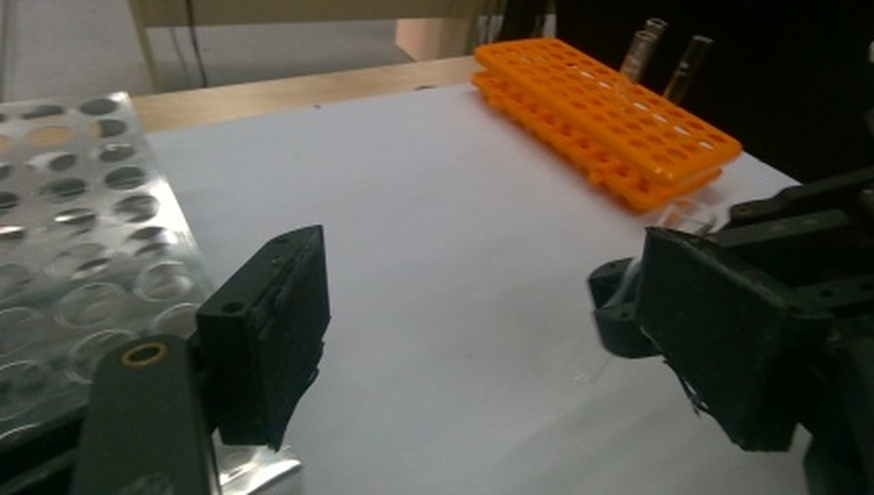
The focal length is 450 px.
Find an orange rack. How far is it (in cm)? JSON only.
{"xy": [648, 151], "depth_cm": 35.3}
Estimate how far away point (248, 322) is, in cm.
7.0
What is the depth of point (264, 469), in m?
0.129
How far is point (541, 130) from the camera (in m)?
0.420
